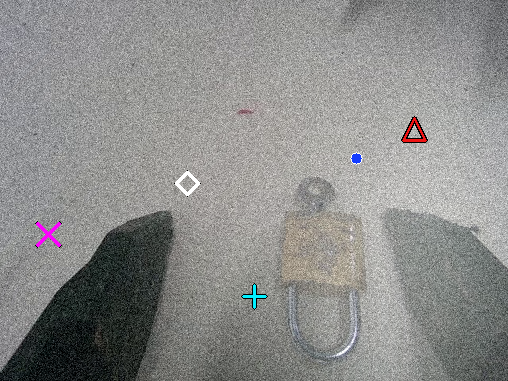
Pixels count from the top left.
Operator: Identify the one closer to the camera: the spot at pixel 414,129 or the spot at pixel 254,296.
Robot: The spot at pixel 254,296.
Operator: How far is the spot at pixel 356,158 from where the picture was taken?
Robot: 11.8 centimetres.
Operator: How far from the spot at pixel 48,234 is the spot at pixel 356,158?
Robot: 11.3 centimetres.
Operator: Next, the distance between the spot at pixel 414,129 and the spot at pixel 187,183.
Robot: 9.1 centimetres.
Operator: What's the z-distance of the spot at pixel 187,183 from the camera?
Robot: 11.6 centimetres.
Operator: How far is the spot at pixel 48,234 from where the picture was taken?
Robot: 10.8 centimetres.
